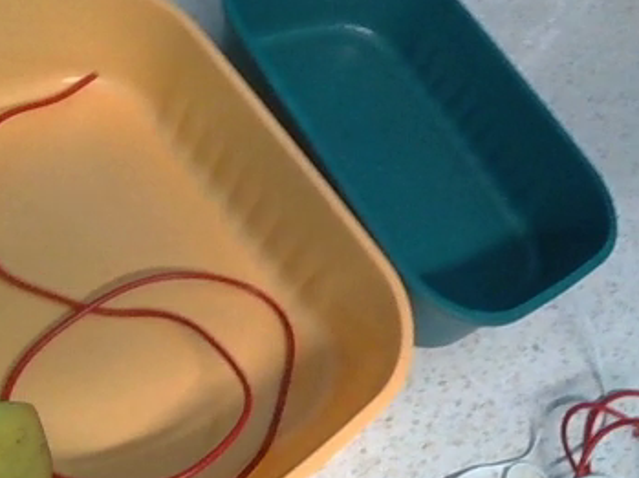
Prompt: Would a person facing the camera need to reach to their left to get the orange tray near x=160, y=169?
Response: No

Prompt: Which of the image's two halves, left or right, should you print if you want the part of the orange tray near x=160, y=169 in the print?
Response: Left

